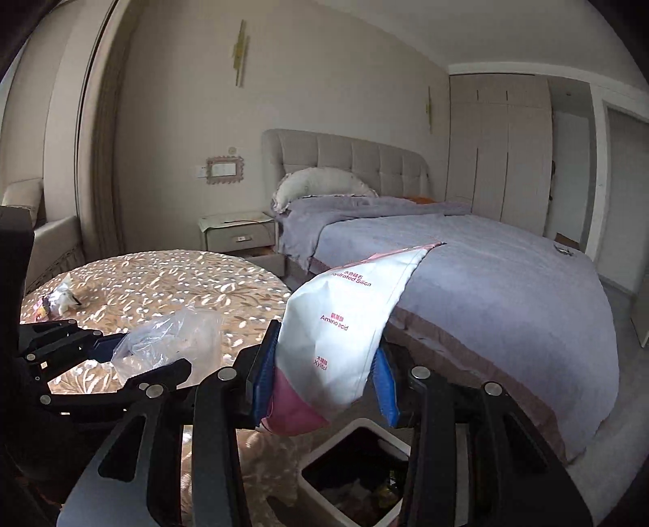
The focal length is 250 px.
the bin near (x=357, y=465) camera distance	457 mm
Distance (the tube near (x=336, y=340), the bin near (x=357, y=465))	578 mm
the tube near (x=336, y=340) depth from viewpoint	103 mm
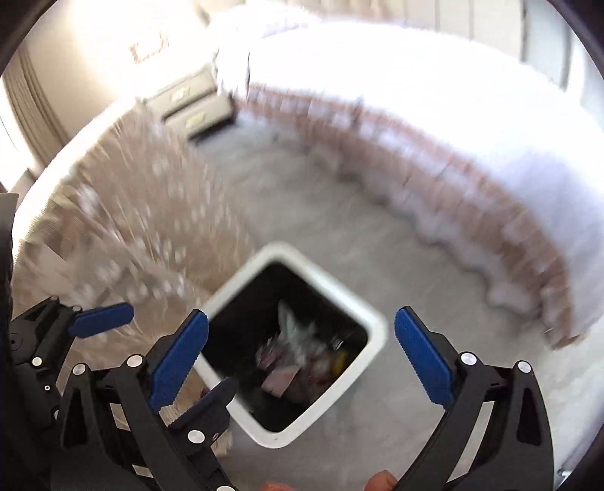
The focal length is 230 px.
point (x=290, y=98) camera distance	680 mm
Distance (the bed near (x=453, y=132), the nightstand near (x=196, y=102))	1242 mm
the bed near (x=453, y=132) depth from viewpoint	323 mm
